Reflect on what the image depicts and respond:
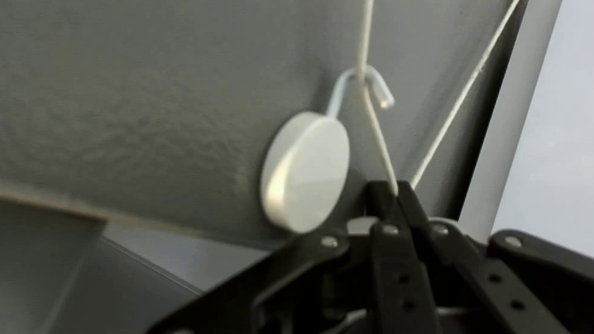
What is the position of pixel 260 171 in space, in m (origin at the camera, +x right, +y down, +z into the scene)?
(-0.009, 0.001, 0.113)

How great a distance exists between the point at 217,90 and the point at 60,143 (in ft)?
0.110

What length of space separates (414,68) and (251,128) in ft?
0.332

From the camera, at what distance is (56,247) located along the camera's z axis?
0.085 meters

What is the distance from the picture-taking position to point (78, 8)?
0.067 metres

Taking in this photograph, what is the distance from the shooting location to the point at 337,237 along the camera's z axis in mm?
122

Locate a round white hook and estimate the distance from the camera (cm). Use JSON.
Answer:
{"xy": [307, 173], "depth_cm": 12.0}

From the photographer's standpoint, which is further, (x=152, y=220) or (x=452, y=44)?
(x=452, y=44)

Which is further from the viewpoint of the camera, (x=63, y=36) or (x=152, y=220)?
(x=152, y=220)

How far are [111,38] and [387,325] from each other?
6.9 centimetres

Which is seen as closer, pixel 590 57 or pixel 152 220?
pixel 152 220

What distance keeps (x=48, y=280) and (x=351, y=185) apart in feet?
0.322

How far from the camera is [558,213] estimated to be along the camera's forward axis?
0.242 metres

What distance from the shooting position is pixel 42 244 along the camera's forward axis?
0.082 meters

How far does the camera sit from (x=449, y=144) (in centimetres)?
25.0

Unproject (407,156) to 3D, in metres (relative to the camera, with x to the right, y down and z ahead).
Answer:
(0.051, -0.005, 0.200)

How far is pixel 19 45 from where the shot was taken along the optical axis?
62 mm

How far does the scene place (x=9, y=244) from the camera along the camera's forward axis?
78 millimetres
